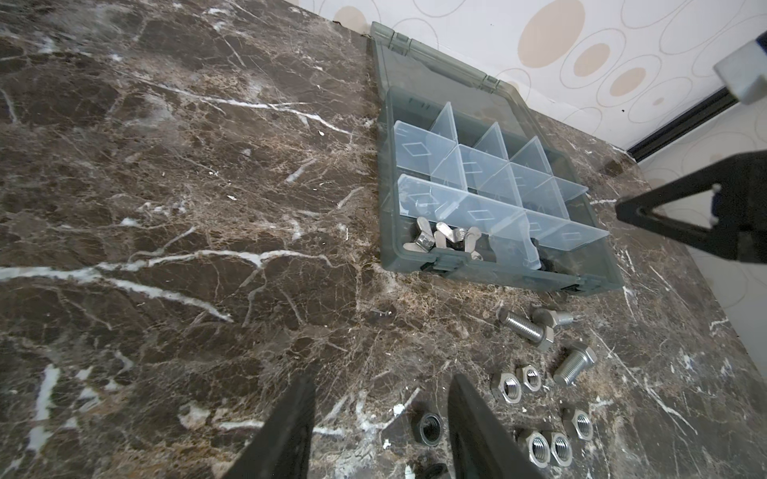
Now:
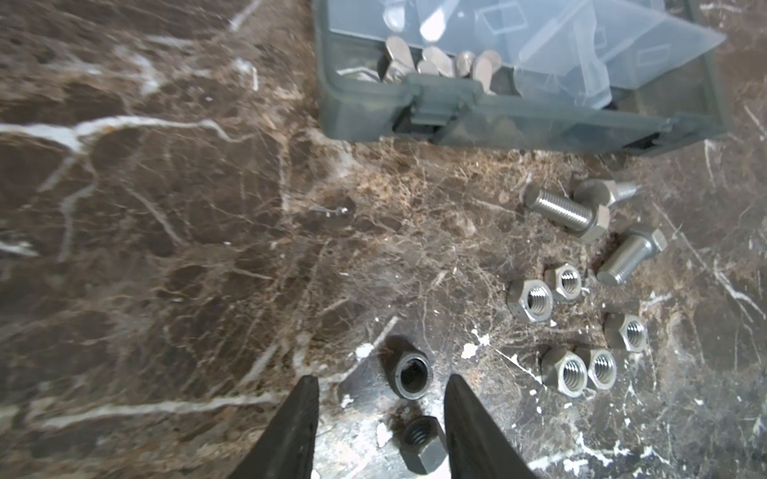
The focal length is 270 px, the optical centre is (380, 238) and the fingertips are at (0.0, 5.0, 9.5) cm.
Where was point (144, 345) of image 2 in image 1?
[276, 383]
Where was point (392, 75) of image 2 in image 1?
[422, 239]
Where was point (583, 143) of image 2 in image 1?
[536, 283]
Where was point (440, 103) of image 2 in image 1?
[448, 261]
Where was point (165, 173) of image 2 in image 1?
[298, 282]
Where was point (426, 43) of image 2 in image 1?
[438, 220]
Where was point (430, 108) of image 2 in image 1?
[443, 263]
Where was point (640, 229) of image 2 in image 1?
[579, 346]
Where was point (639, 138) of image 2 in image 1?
[567, 286]
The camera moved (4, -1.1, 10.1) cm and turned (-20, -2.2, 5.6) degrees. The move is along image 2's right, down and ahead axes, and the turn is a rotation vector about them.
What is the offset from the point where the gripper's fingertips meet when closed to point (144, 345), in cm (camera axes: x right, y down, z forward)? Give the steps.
Match in image 1: (276, 383)
Lens distortion: small
With the camera's turn undone = (276, 383) rotated by (20, 2.2, -5.6) degrees = (307, 284)
Disparity in x = 307 - 144 = 163 px
Pixels from centre = 307 - 380 = -73 px
Depth = (focal length · move right - pixels from centre · move ahead) / disparity = (270 · 4 - (-73) · 10.1) / 163 = (1080 - (-737.3)) / 163 = 1817.3 / 163 = 11.1 cm
Right of the camera ≈ -9.8 cm
Down from the camera ≈ 4.2 cm
Offset = (right, down, depth) - fingertips = (-9.8, 4.2, 11.1) - (0.0, 5.0, 9.5) = (-9.8, -0.8, 1.6) cm
Between the fingers? no
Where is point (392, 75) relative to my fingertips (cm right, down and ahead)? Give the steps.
Match in image 1: (422, 239)
Lens distortion: small, but non-square pixels can throw off triangulation
Depth by eye ≈ 14.8 cm
Right of the camera ≈ 0.7 cm
Down from the camera ≈ -8.4 cm
Offset = (right, down, depth) - fingertips = (0.7, -8.4, 14.8) - (0.0, 5.0, 9.5) = (0.7, -13.4, 5.3) cm
Between the fingers? no
